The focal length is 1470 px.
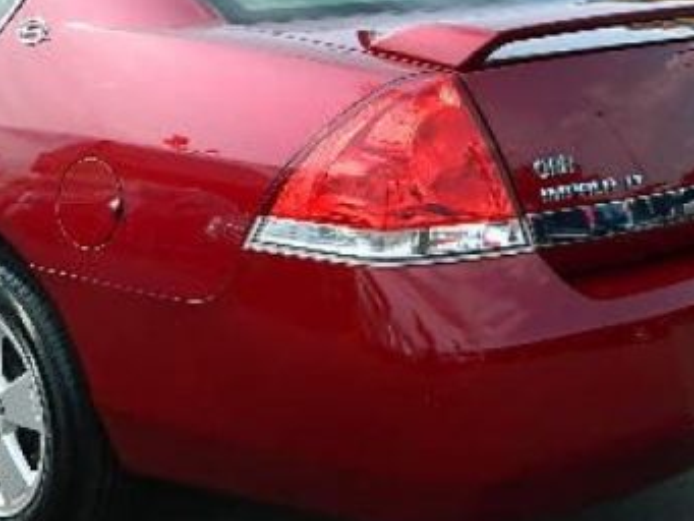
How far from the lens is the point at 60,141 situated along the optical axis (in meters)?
2.87

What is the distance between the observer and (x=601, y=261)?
106 inches

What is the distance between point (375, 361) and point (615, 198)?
552mm

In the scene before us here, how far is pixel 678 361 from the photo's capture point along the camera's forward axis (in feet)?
8.93

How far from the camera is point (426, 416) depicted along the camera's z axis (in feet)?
8.23

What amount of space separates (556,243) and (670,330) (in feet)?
0.90

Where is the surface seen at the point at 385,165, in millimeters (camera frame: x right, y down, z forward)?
(65, -162, 2526)

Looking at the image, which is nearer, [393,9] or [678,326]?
[678,326]

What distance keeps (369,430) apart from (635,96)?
79 cm

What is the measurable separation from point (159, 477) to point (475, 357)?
0.75m

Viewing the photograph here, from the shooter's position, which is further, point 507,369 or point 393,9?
point 393,9

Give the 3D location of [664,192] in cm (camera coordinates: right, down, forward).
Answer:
(58, -13, 279)

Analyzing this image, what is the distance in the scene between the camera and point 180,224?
267 centimetres

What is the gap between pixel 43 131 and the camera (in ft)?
9.54

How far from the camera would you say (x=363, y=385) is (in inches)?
99.4

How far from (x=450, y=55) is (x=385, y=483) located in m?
0.75

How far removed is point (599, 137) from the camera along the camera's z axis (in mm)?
2689

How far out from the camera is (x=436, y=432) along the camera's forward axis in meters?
2.51

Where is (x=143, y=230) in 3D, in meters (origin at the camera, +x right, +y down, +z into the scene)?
(-0.38, -0.05, 2.72)

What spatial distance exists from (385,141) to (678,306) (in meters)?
0.63
